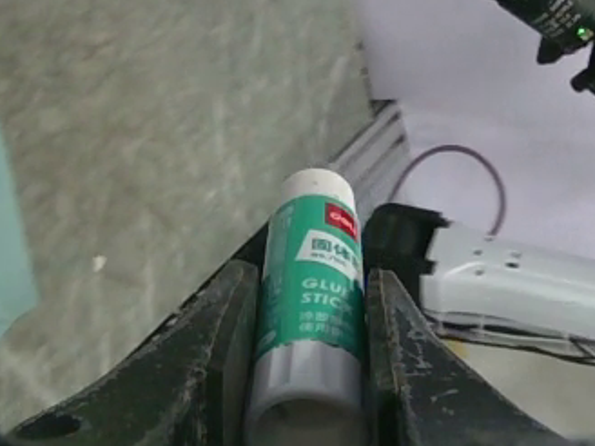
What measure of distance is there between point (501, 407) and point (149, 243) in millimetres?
512

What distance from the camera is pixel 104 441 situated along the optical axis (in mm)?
73

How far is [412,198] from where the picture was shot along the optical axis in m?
0.988

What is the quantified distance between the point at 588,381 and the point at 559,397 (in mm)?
65

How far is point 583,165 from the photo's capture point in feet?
2.793

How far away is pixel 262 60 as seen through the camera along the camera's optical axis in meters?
0.691

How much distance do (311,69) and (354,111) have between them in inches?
3.98

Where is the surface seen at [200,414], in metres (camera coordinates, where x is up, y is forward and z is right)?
(-0.020, 0.085, -0.010)

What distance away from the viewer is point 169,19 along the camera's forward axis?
587 millimetres

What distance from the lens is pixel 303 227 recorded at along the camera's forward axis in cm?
15.1

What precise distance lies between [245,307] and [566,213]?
2.726ft

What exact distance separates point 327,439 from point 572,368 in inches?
44.48

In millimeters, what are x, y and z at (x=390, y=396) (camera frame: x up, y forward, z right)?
(-19, 86, 10)

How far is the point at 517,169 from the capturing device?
896 millimetres

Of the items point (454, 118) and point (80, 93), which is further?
point (454, 118)

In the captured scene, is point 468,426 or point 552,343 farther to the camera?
point 552,343

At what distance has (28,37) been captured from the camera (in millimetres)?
481

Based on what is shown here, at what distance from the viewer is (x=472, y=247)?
0.621 meters

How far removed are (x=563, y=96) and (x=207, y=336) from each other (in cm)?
79.3

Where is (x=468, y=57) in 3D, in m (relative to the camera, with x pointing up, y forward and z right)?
(0.185, 0.857, 0.192)

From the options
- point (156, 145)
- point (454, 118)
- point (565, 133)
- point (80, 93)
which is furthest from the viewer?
point (454, 118)

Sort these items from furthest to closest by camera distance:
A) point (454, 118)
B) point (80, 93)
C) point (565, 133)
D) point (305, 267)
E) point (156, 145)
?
point (454, 118), point (565, 133), point (156, 145), point (80, 93), point (305, 267)

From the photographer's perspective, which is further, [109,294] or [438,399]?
[109,294]
